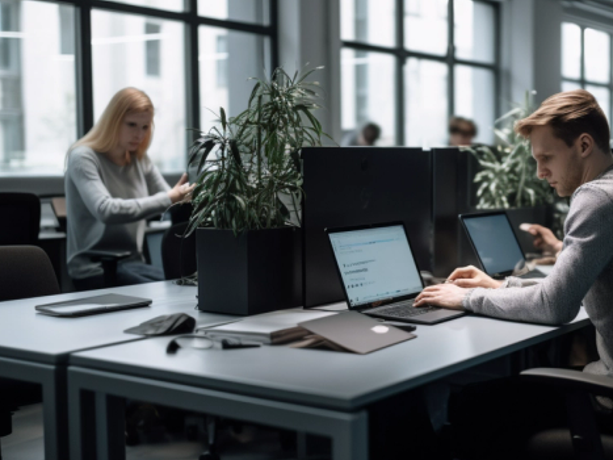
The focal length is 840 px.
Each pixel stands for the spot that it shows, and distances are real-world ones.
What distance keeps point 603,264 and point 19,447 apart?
2328 millimetres

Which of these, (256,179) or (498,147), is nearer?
(256,179)

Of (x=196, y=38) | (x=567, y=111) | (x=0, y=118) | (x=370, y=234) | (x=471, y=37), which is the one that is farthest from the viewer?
(x=471, y=37)

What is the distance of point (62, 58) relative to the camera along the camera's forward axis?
216 inches

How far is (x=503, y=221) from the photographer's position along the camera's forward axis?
3.04 m

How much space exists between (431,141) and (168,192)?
17.8ft

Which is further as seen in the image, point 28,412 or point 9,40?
point 9,40

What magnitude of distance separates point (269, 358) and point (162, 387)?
221 millimetres

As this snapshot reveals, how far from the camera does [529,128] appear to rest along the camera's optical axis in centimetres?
207

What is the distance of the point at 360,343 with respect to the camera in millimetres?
1779

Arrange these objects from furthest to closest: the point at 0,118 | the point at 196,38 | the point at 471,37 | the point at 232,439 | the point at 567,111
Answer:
the point at 471,37 > the point at 196,38 > the point at 0,118 > the point at 232,439 > the point at 567,111

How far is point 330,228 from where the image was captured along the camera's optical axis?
88.7 inches

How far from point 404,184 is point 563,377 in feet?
3.77

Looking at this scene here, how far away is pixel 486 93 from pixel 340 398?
324 inches

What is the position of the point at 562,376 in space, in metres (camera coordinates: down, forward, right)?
(0.29, 1.62, 0.50)

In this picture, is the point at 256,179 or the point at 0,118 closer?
the point at 256,179

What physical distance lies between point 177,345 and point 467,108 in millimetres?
7760

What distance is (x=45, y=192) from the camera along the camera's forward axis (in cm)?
510

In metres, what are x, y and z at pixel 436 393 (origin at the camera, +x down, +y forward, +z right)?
(0.49, 2.48, 0.39)

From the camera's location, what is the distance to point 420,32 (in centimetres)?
832

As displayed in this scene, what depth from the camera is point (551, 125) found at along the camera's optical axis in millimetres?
2011

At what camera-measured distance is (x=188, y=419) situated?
346 cm

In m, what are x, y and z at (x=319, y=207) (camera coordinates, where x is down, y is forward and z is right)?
(-0.06, 2.30, 0.04)
